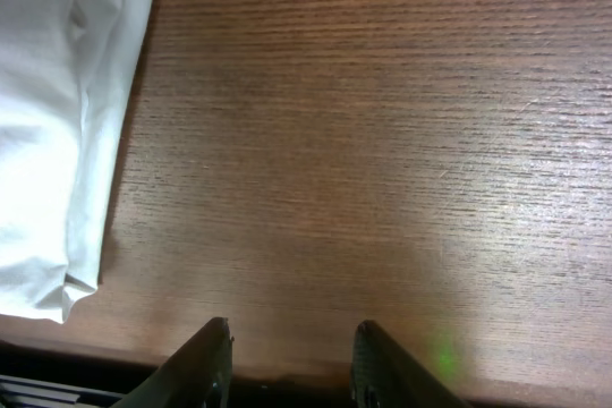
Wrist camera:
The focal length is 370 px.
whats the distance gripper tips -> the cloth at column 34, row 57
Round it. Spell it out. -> Fourteen centimetres
